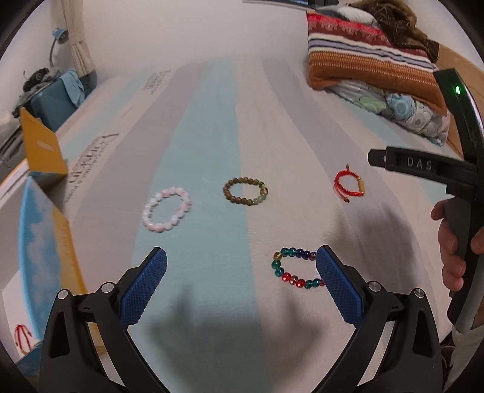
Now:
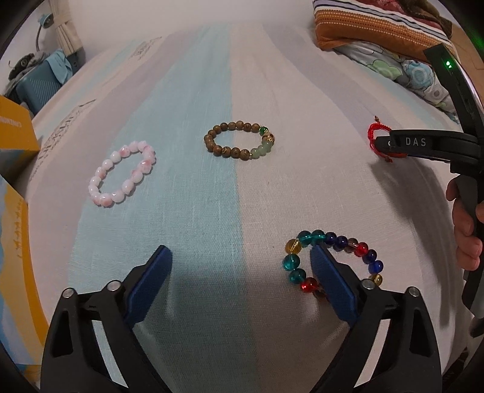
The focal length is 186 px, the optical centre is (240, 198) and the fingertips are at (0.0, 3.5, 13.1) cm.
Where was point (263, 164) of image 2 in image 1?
[261, 207]
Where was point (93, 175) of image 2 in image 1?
[144, 209]
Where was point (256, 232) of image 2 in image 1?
[257, 247]
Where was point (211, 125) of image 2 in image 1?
[226, 176]
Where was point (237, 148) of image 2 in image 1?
[245, 198]
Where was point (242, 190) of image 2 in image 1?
[249, 223]
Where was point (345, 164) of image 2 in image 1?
[314, 206]
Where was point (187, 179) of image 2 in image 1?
[214, 216]
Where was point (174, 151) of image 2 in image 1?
[203, 196]
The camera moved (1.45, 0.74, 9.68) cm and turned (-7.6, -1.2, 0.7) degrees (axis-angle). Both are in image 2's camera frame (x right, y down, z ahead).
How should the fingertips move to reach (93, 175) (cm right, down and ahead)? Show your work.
Match in image 1: (144, 209)
Lens distortion: too large to triangulate
Depth by eye ≈ 15.1 cm
Right of the camera ≈ -15.6 cm
Down from the camera ≈ -2.5 cm
From the fingertips = (right, down, depth) - fingertips = (-15.6, -2.5, 15.1) - (0.0, 3.5, 13.1) = (-15.6, -6.0, 2.0) cm
Is that point where the fingertips would close? no
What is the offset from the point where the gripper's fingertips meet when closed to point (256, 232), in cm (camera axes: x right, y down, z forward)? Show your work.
Match in image 1: (257, 247)
Lens distortion: too large to triangulate
Depth by eye ≈ 11.9 cm
Right of the camera = (x - centre x) * depth / focal length = (256 - 240) * 11.9 / 186 = 1.0 cm
Down from the camera = (y - centre y) * depth / focal length = (232 - 198) * 11.9 / 186 = 2.2 cm
From the fingertips = (right, down, depth) - fingertips = (1.0, 2.2, 11.9) - (0.0, 3.5, 13.1) = (1.0, -1.3, -1.2) cm
Is that point where the fingertips would close? maybe
